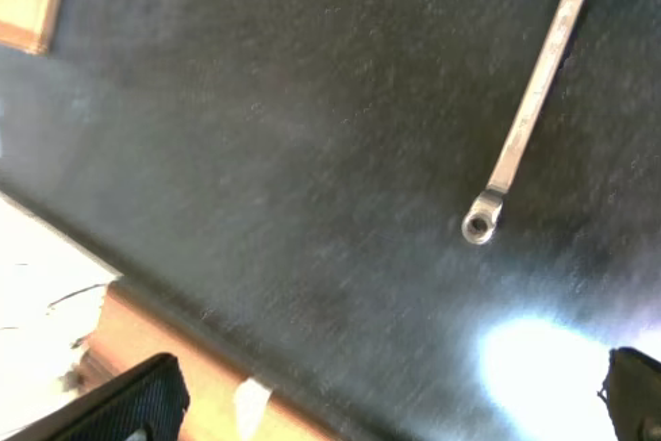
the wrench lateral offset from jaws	4.7 centimeters right
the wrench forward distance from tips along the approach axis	16.8 centimeters
